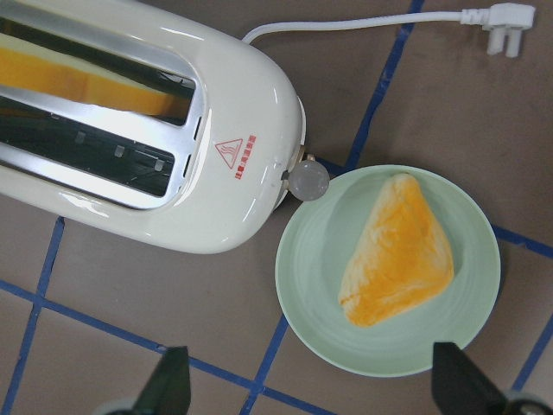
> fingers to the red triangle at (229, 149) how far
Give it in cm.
11.4 cm
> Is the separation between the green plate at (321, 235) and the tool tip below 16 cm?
No
